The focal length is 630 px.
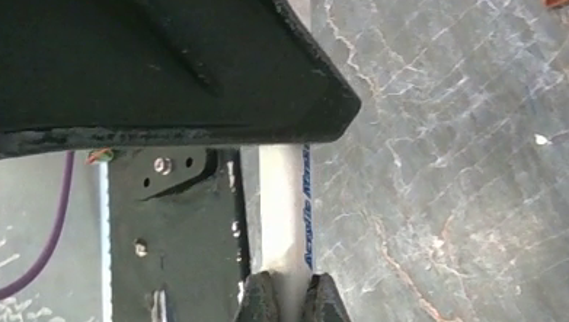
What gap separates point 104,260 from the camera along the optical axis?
418 millimetres

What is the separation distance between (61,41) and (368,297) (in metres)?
0.204

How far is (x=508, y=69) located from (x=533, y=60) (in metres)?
0.010

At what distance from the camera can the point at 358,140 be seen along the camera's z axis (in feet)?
0.992

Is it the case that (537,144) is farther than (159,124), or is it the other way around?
(537,144)

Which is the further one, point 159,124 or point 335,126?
point 335,126

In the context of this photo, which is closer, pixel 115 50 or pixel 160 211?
pixel 115 50

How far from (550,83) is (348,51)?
0.346 ft

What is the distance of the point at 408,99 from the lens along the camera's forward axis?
289 millimetres

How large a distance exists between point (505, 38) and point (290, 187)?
16.1 centimetres

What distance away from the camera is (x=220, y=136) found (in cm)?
12.8

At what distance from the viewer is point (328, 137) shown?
0.145 meters

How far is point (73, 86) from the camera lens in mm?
110

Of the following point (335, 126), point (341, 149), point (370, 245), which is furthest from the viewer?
point (341, 149)

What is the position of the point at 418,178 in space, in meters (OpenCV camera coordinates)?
(0.059, 0.008, 0.276)

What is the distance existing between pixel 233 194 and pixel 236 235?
2.3 cm

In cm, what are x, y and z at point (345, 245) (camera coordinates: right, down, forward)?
(2.9, 4.0, 29.4)

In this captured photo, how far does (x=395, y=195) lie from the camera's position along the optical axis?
0.282 meters

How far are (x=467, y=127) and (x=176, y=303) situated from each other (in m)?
0.195

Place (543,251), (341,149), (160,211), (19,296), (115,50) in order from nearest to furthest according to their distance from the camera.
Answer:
(115,50), (543,251), (341,149), (160,211), (19,296)

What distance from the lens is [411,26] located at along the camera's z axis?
0.296 m

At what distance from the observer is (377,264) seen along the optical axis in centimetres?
27.9

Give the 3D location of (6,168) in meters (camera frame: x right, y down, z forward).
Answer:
(-0.236, 0.007, 0.542)
